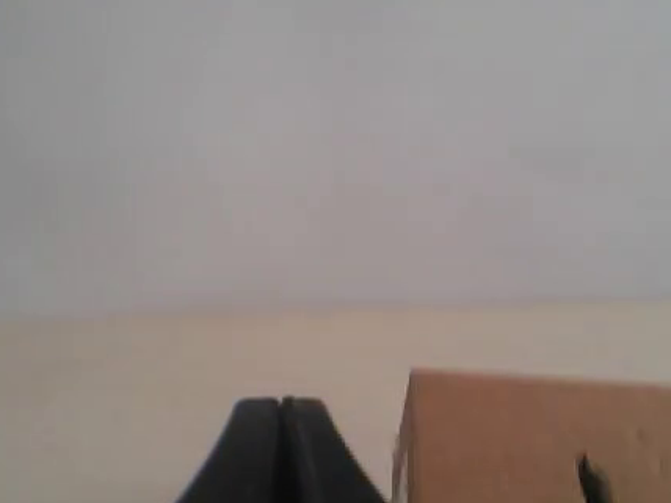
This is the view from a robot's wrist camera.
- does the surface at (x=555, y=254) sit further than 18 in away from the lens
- Yes
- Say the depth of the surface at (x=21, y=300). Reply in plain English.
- It's about 27.0 in away.
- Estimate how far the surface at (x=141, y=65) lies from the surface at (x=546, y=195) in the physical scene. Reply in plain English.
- Roughly 14.4 in in a straight line.
